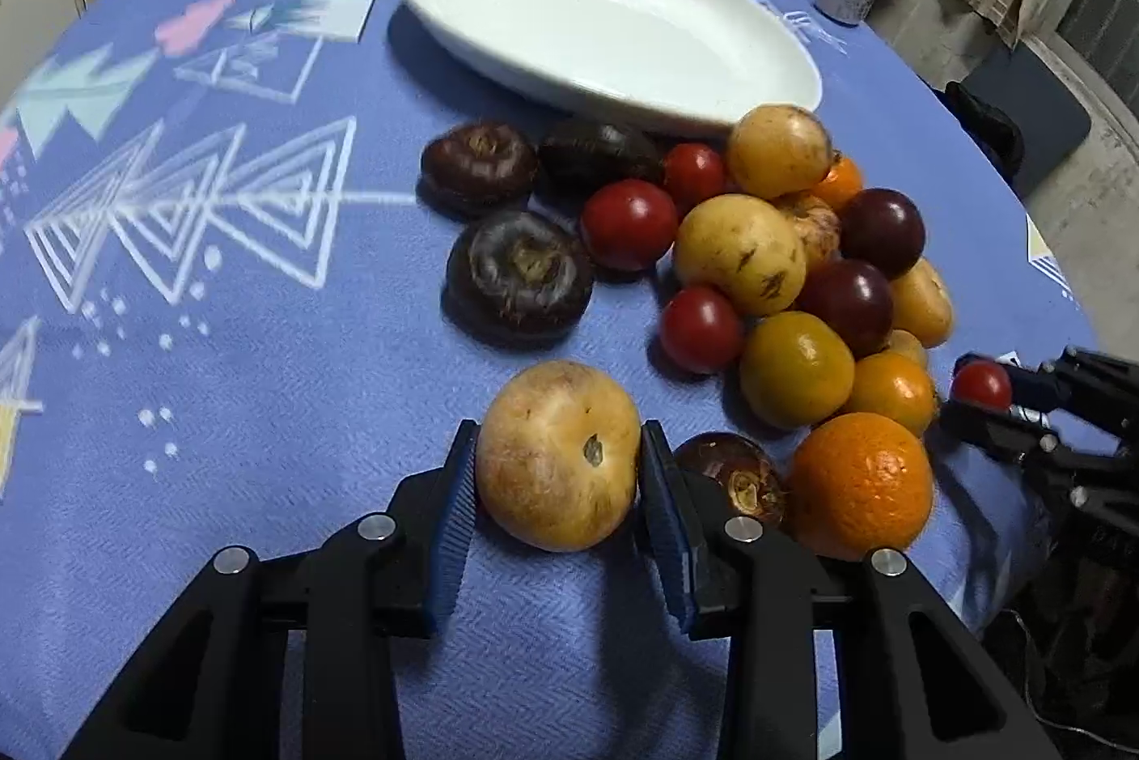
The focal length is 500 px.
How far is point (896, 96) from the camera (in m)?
0.378
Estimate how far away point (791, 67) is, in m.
0.270
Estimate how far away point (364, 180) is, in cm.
17.4
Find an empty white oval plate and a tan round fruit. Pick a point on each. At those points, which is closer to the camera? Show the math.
Empty white oval plate: pixel (601, 17), depth ~ 28.0 cm
Tan round fruit: pixel (558, 456), depth ~ 9.8 cm
Comparison: 9.8 < 28.0
Closer to the camera: tan round fruit
